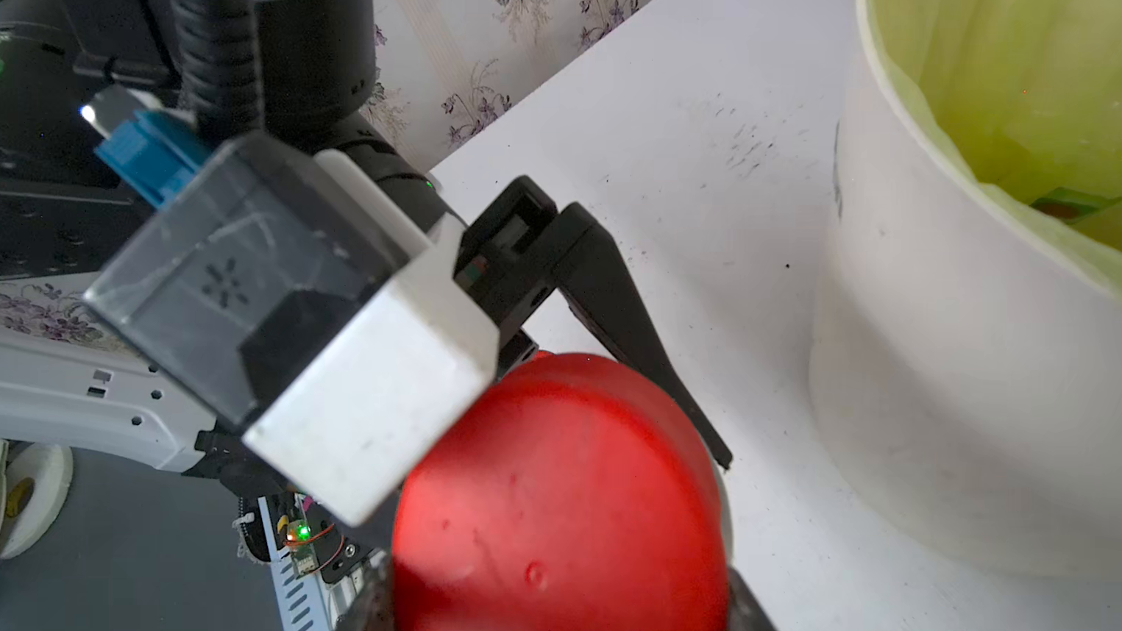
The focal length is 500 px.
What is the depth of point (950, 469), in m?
0.208
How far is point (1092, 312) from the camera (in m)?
0.104
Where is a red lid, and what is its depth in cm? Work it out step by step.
Position in the image: (557, 532)
Endpoints: (394, 556), (724, 556)
Size in pixels = 724 - 394 = 330 px
True size ~ 5.2 cm
Distance = focal length * true size / size in pixels = 500 * 5.2 / 330 = 7.9 cm
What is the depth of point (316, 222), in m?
0.067
